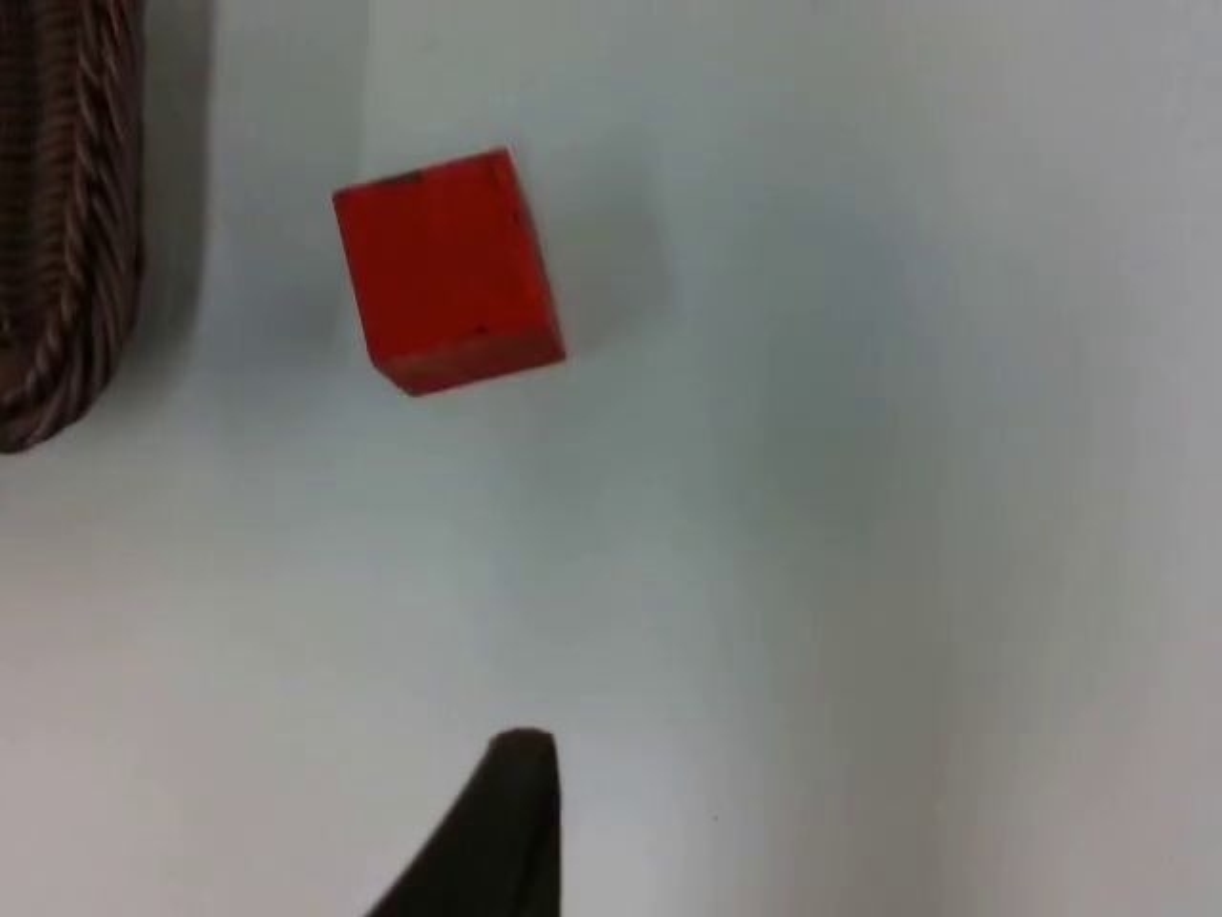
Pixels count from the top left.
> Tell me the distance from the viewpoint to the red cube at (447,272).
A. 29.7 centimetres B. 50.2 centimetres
A
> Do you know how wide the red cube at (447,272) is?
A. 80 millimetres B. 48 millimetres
B
